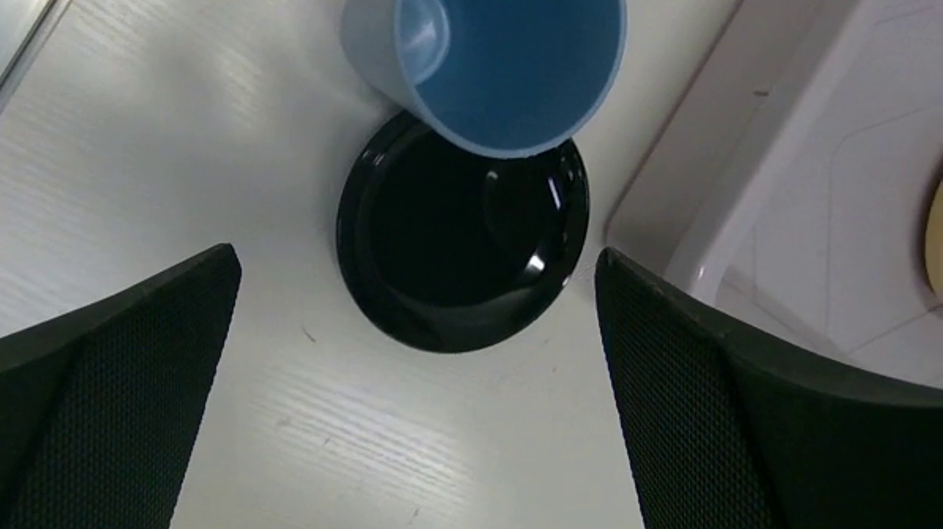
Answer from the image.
| the black plate near (460,243) horizontal side vs hand | Right. |
| the cup near (488,27) lateral side | Right. |
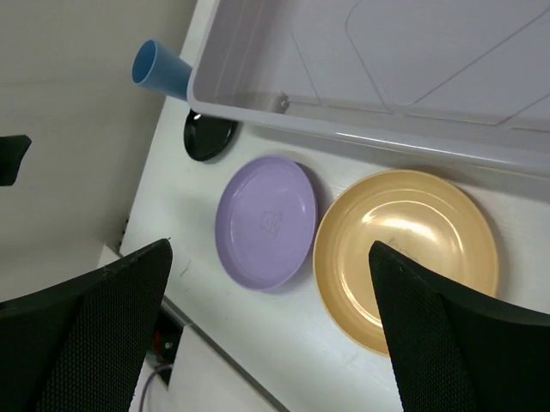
| the yellow-orange plate near (407,209) horizontal side vs hand | Right. |
| the lilac plate near (266,216) lateral side | Left. |
